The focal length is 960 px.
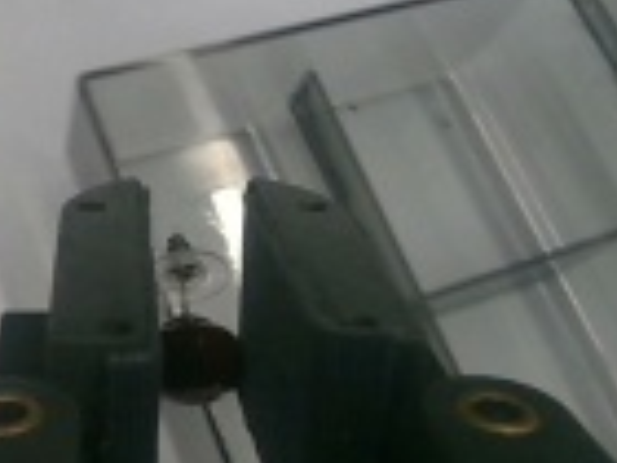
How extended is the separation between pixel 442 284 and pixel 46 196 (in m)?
0.101

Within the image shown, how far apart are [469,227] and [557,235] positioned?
23 mm

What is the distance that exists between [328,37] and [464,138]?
0.067m

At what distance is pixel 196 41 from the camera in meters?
0.259

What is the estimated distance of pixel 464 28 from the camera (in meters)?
0.251

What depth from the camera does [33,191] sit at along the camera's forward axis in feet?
0.740

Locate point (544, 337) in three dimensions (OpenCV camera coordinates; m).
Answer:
(0.056, 0.026, 0.257)

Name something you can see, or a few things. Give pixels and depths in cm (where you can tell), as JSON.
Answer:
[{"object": "box", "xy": [522, 266], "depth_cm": 25.8}, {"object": "small screw", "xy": [187, 332]}]

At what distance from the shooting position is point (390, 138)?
0.868ft

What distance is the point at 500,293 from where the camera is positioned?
0.843 feet

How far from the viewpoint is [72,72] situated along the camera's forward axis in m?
0.242

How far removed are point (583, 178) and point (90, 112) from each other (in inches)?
5.26

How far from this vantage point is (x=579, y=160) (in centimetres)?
26.3

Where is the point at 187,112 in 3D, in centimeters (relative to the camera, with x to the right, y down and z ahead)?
(-2.9, -2.8, 22.4)

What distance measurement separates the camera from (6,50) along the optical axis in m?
0.238
